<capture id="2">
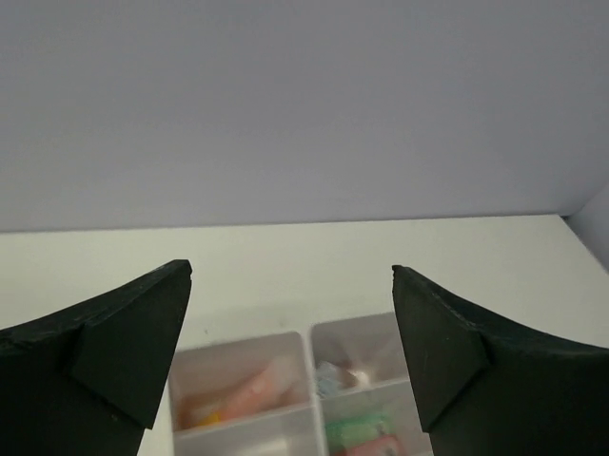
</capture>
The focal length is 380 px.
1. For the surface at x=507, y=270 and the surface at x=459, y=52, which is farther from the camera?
The surface at x=507, y=270.
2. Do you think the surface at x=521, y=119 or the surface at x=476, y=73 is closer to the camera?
The surface at x=476, y=73.
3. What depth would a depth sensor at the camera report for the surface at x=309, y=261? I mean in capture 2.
471 millimeters.
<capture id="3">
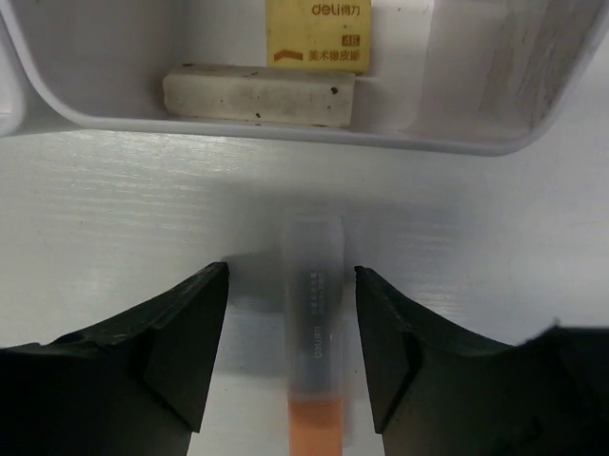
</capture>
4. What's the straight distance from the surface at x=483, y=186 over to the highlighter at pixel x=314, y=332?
87 millimeters.
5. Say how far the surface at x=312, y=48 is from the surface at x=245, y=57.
25 millimeters.
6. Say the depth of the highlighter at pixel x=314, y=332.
144 millimeters.
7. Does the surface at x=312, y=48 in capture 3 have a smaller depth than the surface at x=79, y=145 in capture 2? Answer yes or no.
Yes.
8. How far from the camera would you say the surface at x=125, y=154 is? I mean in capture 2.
379 millimeters.
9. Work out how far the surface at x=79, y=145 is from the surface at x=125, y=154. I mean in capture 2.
41 millimeters.
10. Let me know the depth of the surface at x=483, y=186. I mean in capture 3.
145 millimeters.
